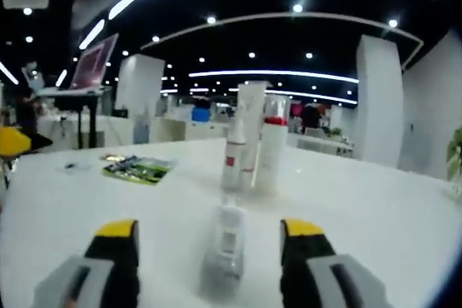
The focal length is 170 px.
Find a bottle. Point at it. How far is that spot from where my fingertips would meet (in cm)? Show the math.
Where the fingertips would meet: at (224, 216), depth: about 12.8 cm
Bottle: at (235, 142), depth: about 27.2 cm
Forward = object depth - fingertip depth = 27.2 - 12.8 = 14.4 cm
Right of the fingertips: about 2.9 cm
Down from the fingertips: about -6.0 cm
Total distance = sqrt(forward^2 + right^2 + down^2) = sqrt(14.4^2 + 2.9^2 + (-6.0)^2) = 15.9 cm
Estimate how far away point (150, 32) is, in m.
3.230
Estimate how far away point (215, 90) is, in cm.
508.5
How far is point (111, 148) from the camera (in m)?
0.493
